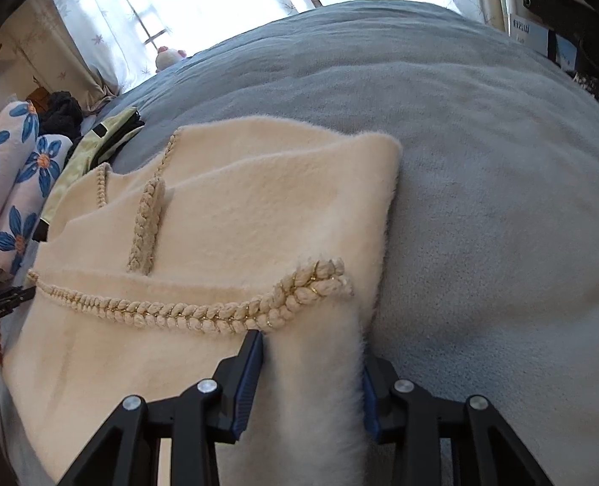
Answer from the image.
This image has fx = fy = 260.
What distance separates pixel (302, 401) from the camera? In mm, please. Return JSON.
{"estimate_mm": 95}
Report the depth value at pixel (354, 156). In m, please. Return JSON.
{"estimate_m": 0.160}
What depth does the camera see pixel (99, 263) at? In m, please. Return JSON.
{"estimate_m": 0.190}
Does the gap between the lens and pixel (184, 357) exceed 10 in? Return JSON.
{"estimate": false}
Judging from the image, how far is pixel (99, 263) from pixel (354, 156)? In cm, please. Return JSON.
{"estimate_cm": 23.4}
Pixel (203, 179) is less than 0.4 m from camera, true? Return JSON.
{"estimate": true}
